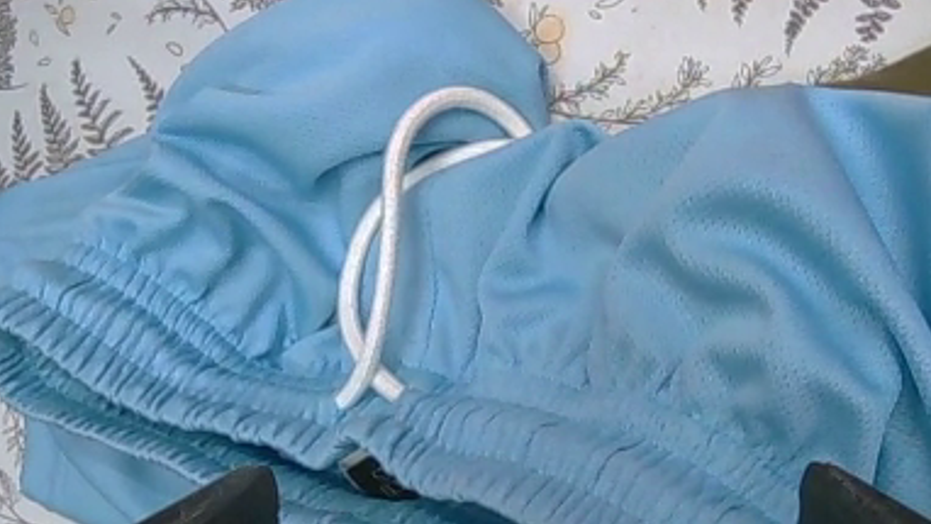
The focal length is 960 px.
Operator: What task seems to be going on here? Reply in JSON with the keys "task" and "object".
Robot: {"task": "handling clothing, perhaps to fold or pick it up", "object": "garment with an elastic waistband"}
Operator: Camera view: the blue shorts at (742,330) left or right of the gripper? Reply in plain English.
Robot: Right.
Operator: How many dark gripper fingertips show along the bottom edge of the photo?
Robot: Two gripper fingertips
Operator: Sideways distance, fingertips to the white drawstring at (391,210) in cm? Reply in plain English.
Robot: Something like 4.4 centimetres left.
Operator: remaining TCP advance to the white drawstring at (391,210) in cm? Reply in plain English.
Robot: Around 12.7 centimetres to go.
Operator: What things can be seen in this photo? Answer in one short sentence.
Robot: Blue shorts with a white drawstring lie on a white cloth with a plant print, with two dark gripper tips at the bottom edge.
